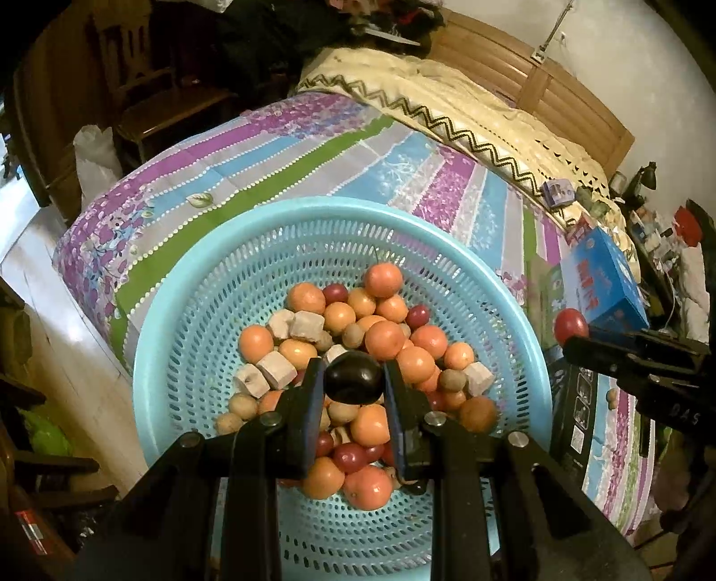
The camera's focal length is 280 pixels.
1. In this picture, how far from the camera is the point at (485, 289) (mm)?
279
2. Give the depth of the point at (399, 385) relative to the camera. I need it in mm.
99
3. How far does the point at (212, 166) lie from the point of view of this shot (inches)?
15.3
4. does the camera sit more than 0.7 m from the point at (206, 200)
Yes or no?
No.
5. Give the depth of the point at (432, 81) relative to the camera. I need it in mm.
848
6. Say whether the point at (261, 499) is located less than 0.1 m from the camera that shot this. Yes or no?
Yes.
